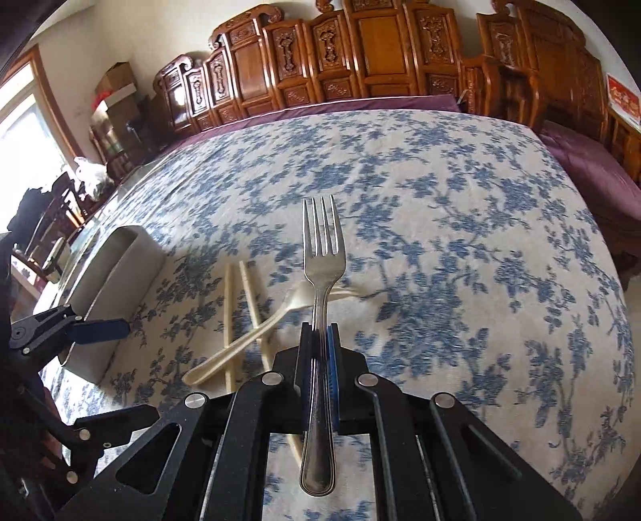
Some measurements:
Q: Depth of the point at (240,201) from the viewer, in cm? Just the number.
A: 31
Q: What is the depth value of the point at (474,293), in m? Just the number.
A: 0.15
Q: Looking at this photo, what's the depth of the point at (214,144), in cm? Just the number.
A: 56
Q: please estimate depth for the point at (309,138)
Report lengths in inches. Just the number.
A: 16
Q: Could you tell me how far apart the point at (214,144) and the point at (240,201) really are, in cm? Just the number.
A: 40
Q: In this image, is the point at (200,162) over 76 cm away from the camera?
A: no
